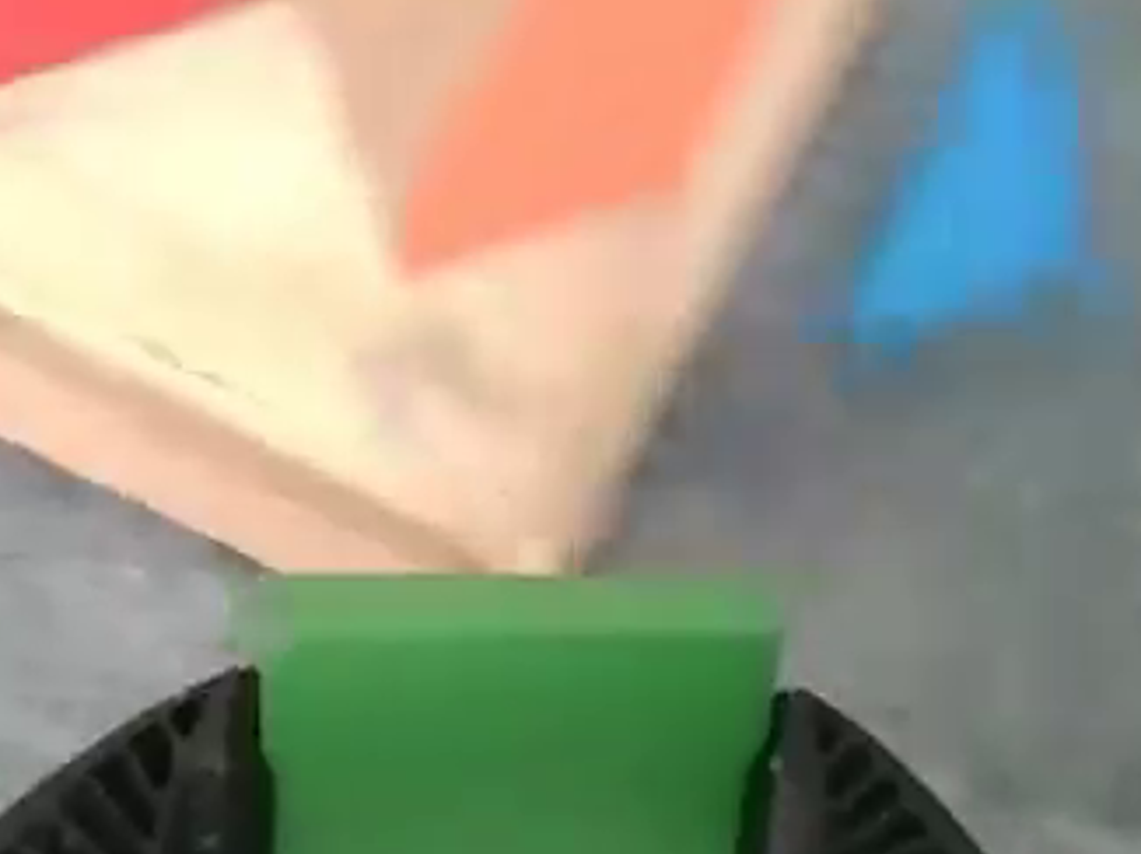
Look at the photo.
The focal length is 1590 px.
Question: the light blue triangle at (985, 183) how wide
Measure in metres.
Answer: Best guess: 0.024 metres.

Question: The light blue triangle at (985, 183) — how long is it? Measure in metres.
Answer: About 0.037 metres.

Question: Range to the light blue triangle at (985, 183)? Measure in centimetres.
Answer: Close to 19.3 centimetres.

